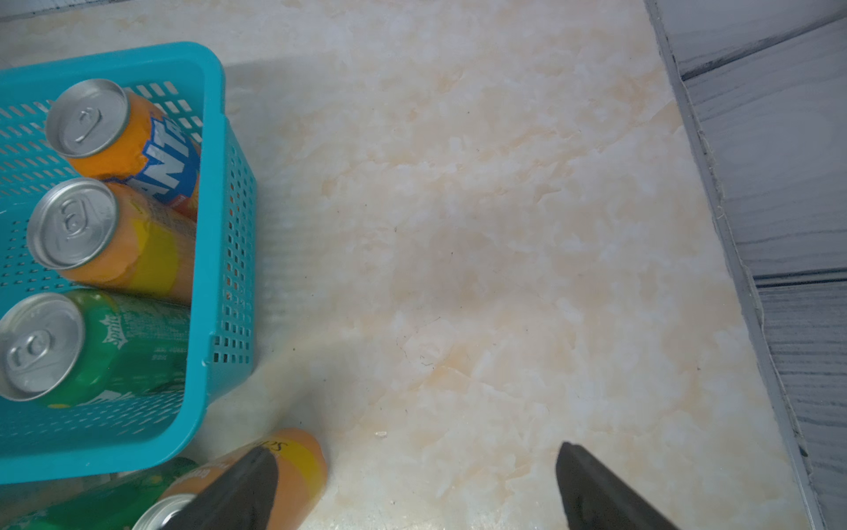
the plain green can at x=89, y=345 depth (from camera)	6.4 inches
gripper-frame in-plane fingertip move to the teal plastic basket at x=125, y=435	6.8 inches left, 2.5 inches down
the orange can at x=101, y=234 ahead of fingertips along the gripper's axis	4.0 inches
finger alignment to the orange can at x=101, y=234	7.3 inches left, 1.3 inches up
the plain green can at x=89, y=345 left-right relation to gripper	Left
